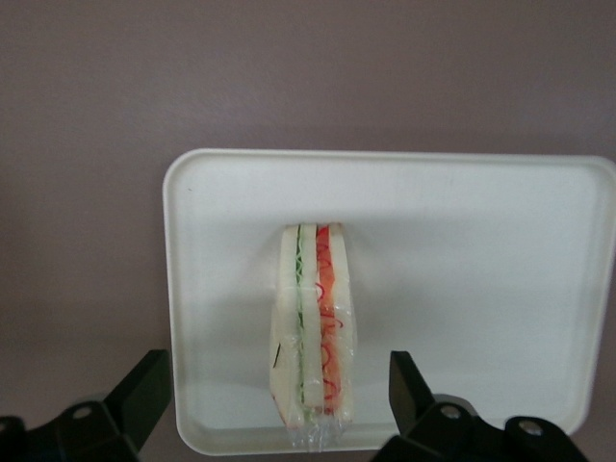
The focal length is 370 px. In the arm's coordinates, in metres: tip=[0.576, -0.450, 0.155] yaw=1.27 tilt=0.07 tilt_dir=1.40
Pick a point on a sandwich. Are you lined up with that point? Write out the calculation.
Sandwich: pixel (314, 326)
Going straight down, the gripper lands at: (282, 295)
Offset right in the picture ~ 0.019 m
Offset up in the picture ~ -0.018 m
Picture right, in the arm's axes = (cos(yaw), sin(yaw)) = (cos(1.27), sin(1.27)) = (0.296, 0.955)
Picture up, in the arm's axes = (-sin(yaw), cos(yaw)) = (-0.955, 0.296)
Move = offset right * picture right + offset up * picture up = 0.019 * (0.296, 0.955) + (-0.018) * (-0.955, 0.296) = (0.023, 0.013) m
Goal = tip + move = (0.576, -0.450) + (0.023, 0.013) = (0.599, -0.437) m
Length of the move = sqrt(0.023**2 + 0.013**2) = 0.026 m
Lined up (within 0.02 m)? 0.026 >= 0.02, so no
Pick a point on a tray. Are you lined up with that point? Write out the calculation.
Tray: pixel (462, 249)
Going straight down, the gripper lands at: (282, 295)
Offset right in the picture ~ 0.155 m
Offset up in the picture ~ 0.014 m
Picture right, in the arm's axes = (cos(yaw), sin(yaw)) = (cos(1.27), sin(1.27)) = (0.296, 0.955)
Picture up, in the arm's axes = (-sin(yaw), cos(yaw)) = (-0.955, 0.296)
Move = offset right * picture right + offset up * picture up = 0.155 * (0.296, 0.955) + 0.014 * (-0.955, 0.296) = (0.033, 0.152) m
Goal = tip + move = (0.576, -0.450) + (0.033, 0.152) = (0.609, -0.298) m
Length of the move = sqrt(0.033**2 + 0.152**2) = 0.156 m
Lined up (within 0.02 m)? 0.156 >= 0.02, so no
